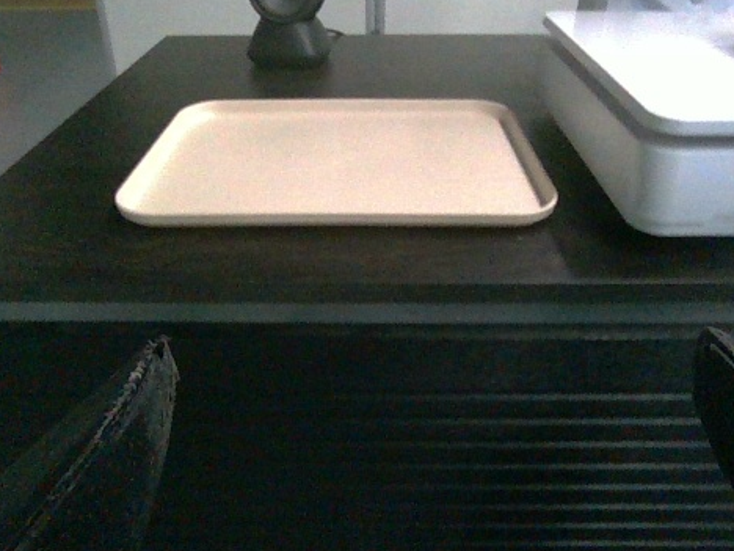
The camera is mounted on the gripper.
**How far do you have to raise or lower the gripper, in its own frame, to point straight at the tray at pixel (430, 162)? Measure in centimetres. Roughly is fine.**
14 down

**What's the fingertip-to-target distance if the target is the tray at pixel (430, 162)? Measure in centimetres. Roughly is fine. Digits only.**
40

